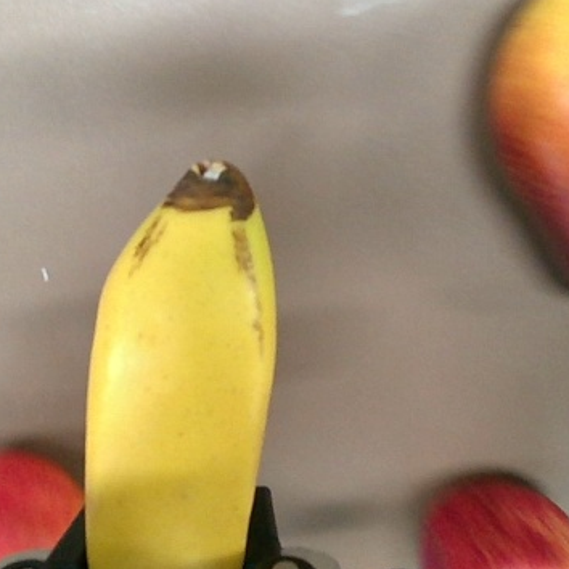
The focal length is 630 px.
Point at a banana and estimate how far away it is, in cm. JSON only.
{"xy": [187, 335], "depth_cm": 10.6}
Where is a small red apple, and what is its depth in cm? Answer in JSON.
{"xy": [5, 503], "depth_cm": 24.2}
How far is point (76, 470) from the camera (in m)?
0.29
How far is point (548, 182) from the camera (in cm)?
18.6
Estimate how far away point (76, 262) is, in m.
0.24
